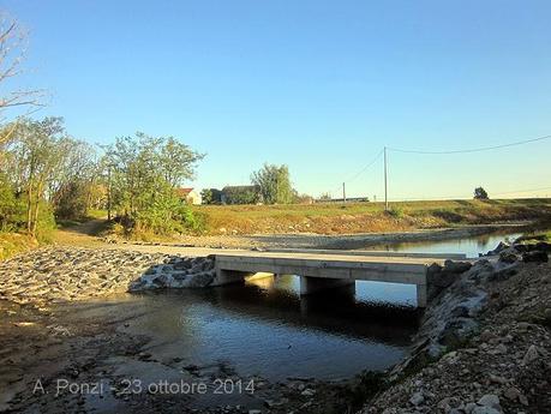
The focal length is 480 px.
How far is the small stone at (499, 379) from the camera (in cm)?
674.6
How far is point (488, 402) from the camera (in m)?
6.277
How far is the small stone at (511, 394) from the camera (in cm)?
643.8
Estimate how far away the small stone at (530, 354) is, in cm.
727.1
